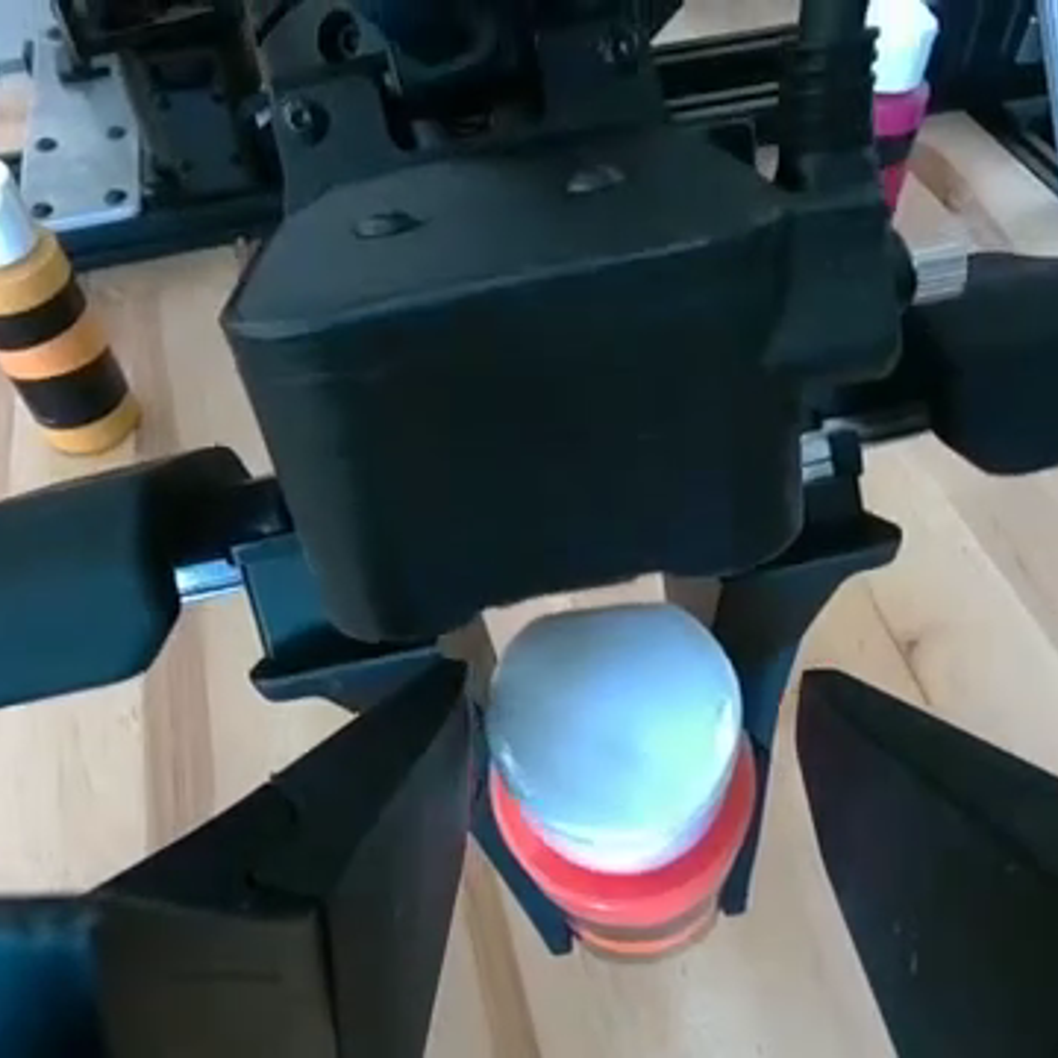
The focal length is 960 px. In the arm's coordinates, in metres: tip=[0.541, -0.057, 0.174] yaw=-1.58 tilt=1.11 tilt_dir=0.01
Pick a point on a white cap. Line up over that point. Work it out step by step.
White cap: pixel (612, 709)
Where the gripper would land: (640, 703)
Error right in the picture ≈ -0.004 m
Error up in the picture ≈ -0.007 m
Picture right, in the arm's axes = (cos(yaw), sin(yaw)) = (cos(-1.58), sin(-1.58)) = (-0.009, -1.000)
Picture up, in the arm's axes = (-sin(yaw), cos(yaw)) = (1.000, -0.009)
Move = error right · picture right + error up · picture up = -0.004 · (-0.009, -1.000) + (-0.007) · (1.000, -0.009) = (-0.007, 0.004) m
Goal = tip + move = (0.541, -0.057) + (-0.007, 0.004) = (0.534, -0.053) m
Length of the move = √((-0.007)² + 0.004²) = 0.008 m
Lined up to begin with (within 0.02 m)? 0.008 < 0.02, so yes
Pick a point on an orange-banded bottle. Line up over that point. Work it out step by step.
Orange-banded bottle: pixel (4, 260)
Where the gripper would land: (640, 703)
Error right in the picture ≈ -0.176 m
Error up in the picture ≈ 0.191 m
Picture right, in the arm's axes = (cos(yaw), sin(yaw)) = (cos(-1.58), sin(-1.58)) = (-0.009, -1.000)
Picture up, in the arm's axes = (-sin(yaw), cos(yaw)) = (1.000, -0.009)
Move = error right · picture right + error up · picture up = -0.176 · (-0.009, -1.000) + 0.191 · (1.000, -0.009) = (0.193, 0.174) m
Goal = tip + move = (0.541, -0.057) + (0.193, 0.174) = (0.734, 0.117) m
Length of the move = √(0.193² + 0.174²) = 0.260 m
Lined up to begin with (within 0.02 m)? 0.260 ≥ 0.02, so no
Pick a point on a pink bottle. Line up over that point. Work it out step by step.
Pink bottle: pixel (900, 98)
Where the gripper would land: (640, 703)
Error right in the picture ≈ 0.110 m
Error up in the picture ≈ 0.283 m
Picture right, in the arm's axes = (cos(yaw), sin(yaw)) = (cos(-1.58), sin(-1.58)) = (-0.009, -1.000)
Picture up, in the arm's axes = (-sin(yaw), cos(yaw)) = (1.000, -0.009)
Move = error right · picture right + error up · picture up = 0.110 · (-0.009, -1.000) + 0.283 · (1.000, -0.009) = (0.282, -0.113) m
Goal = tip + move = (0.541, -0.057) + (0.282, -0.113) = (0.823, -0.170) m
Length of the move = √(0.282² + (-0.113)²) = 0.304 m
Lined up to begin with (within 0.02 m)? 0.304 ≥ 0.02, so no
